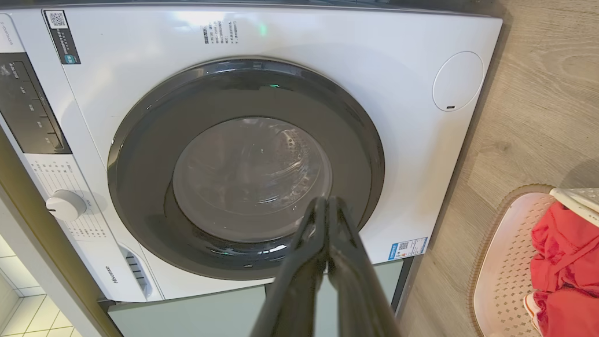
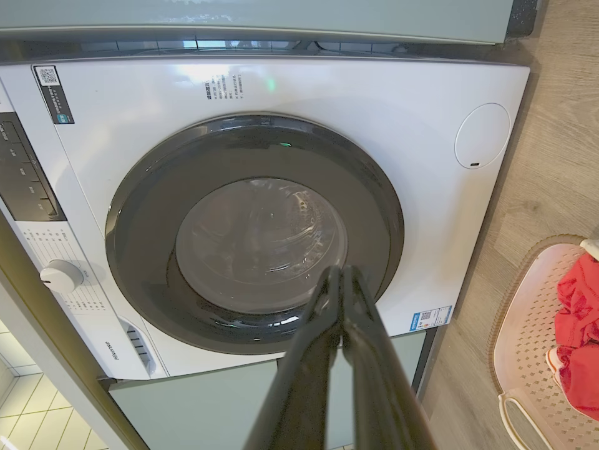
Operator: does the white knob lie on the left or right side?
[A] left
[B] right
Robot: [A] left
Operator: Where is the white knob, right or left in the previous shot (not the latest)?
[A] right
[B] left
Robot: [B] left
